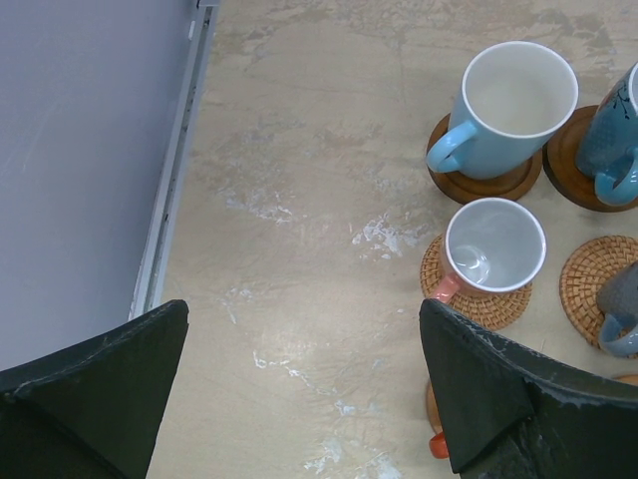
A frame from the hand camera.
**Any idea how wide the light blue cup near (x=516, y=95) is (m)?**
roughly 0.071 meters

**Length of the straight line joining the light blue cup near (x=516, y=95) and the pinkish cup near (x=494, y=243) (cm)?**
roughly 12.7 centimeters

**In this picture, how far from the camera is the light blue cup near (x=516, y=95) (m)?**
roughly 0.326 meters

